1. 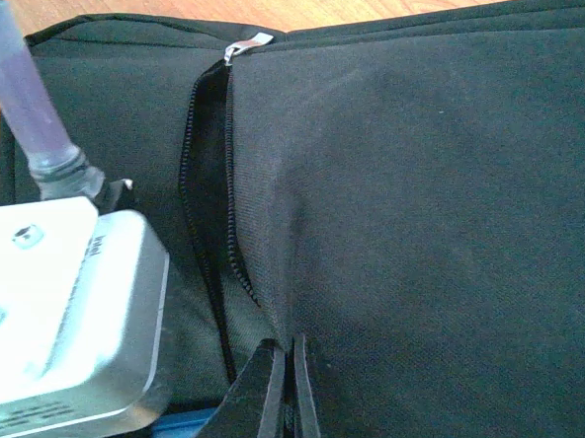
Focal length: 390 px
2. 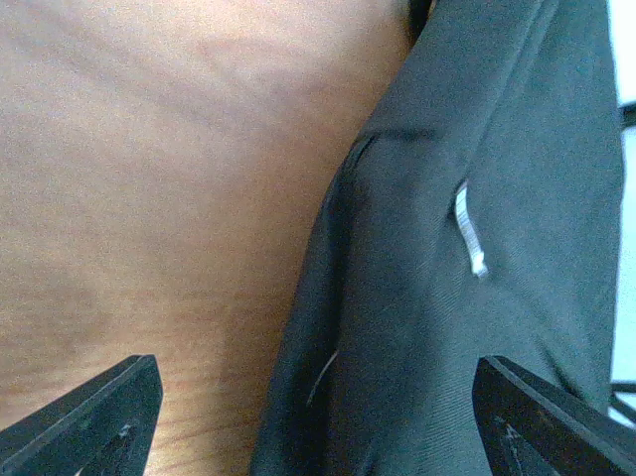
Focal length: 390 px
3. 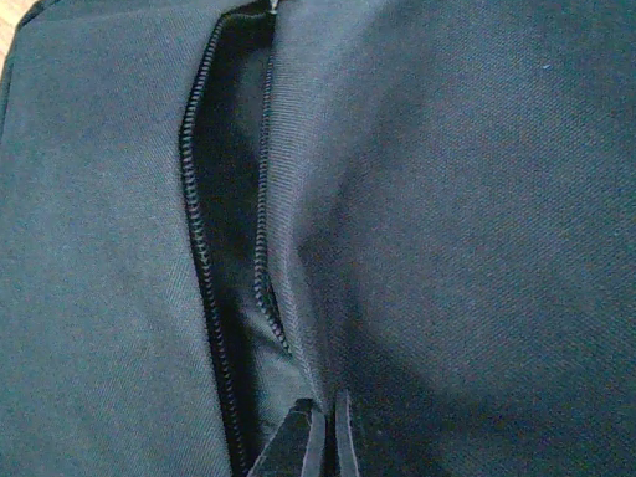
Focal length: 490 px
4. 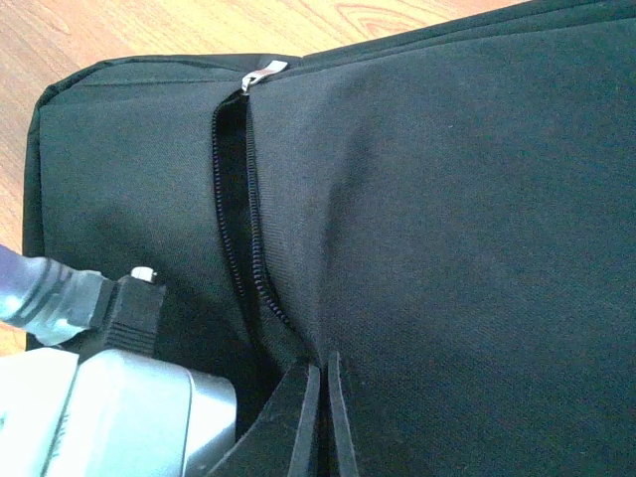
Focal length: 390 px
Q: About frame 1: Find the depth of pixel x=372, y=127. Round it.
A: About 15 cm from the camera.
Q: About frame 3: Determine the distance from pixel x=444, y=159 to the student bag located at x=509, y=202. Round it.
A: Close to 2 cm.
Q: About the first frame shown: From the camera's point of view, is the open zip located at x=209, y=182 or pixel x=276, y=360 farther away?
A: That would be the open zip located at x=209, y=182.
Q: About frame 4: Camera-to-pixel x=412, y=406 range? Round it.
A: Depth: 12 cm.
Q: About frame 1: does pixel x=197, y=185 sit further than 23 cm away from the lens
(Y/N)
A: N
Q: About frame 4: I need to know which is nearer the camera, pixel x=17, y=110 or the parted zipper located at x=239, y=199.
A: Closer: the parted zipper located at x=239, y=199
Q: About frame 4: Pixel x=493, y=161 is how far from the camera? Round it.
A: It's roughly 16 cm from the lens.
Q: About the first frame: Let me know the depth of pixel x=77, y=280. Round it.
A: Close to 7 cm.
